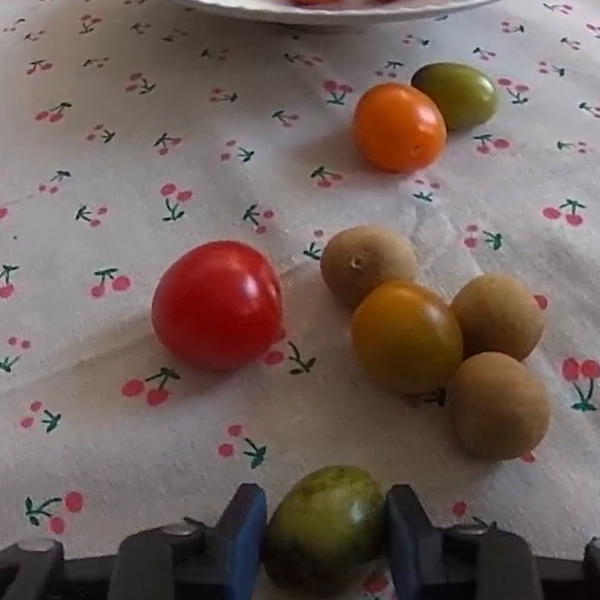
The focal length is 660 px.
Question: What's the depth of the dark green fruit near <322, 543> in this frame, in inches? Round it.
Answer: 5

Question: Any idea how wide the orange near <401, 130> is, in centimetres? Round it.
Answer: 3

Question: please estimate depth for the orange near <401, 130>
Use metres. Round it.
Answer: 0.22

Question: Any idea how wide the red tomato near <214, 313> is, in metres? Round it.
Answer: 0.04

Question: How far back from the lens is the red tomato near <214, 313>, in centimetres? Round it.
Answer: 17

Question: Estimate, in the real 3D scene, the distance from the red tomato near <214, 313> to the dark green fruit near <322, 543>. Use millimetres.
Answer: 70

